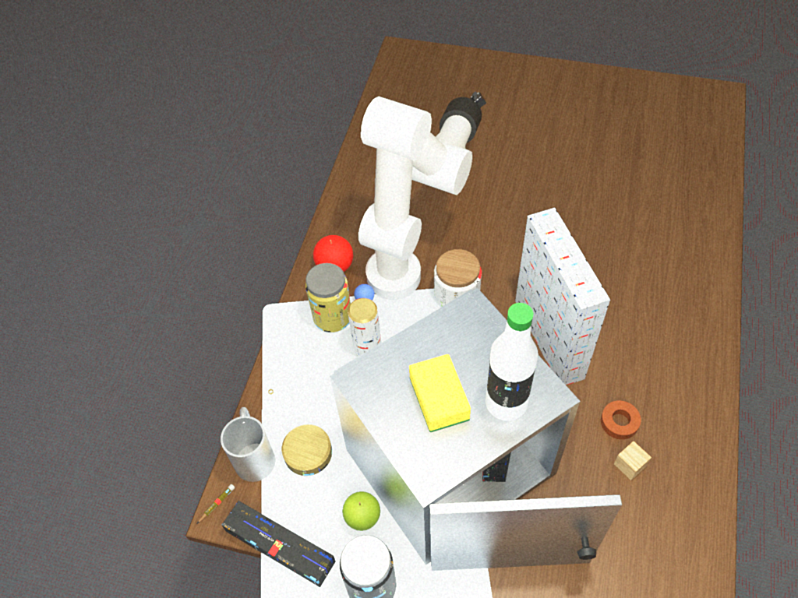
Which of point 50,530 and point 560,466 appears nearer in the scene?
point 560,466

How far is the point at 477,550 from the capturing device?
120.1 centimetres

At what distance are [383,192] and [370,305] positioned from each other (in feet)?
0.650

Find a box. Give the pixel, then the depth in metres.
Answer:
(560, 296), 1.319 metres

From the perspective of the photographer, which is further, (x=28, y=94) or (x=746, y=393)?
(x=28, y=94)

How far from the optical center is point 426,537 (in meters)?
1.180

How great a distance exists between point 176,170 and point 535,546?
6.609ft

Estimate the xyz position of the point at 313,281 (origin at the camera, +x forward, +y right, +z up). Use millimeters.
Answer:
(1453, -154, 32)

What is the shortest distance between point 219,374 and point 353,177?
0.835 metres

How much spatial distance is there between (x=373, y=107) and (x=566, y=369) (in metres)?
0.558

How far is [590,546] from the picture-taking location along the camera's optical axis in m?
1.207

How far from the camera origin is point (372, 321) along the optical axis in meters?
1.409

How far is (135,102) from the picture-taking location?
2.967 meters

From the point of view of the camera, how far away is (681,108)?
185.2 centimetres

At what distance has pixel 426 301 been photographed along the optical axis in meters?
1.577

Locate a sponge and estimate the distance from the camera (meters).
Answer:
[439,393], 1.120 meters

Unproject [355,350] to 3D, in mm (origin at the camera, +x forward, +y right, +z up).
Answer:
(1500, -80, -96)

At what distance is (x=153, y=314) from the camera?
95.92 inches

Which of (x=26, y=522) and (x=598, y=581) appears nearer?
(x=598, y=581)
